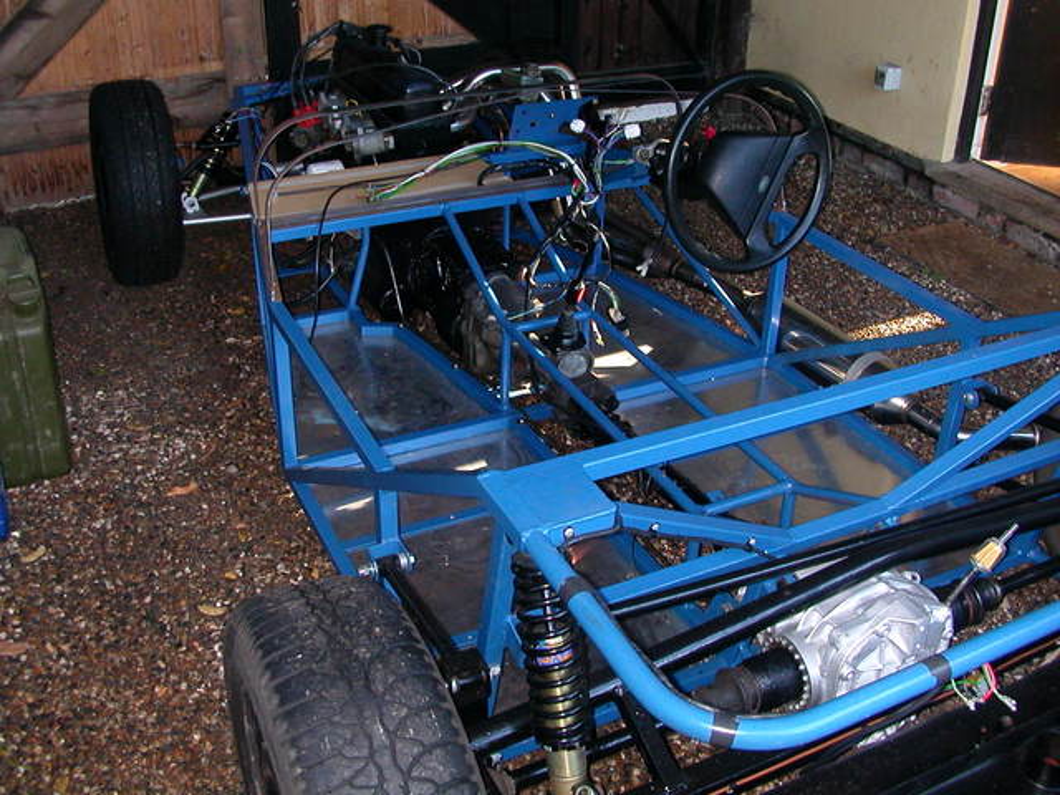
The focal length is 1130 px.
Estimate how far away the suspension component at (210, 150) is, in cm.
341.0
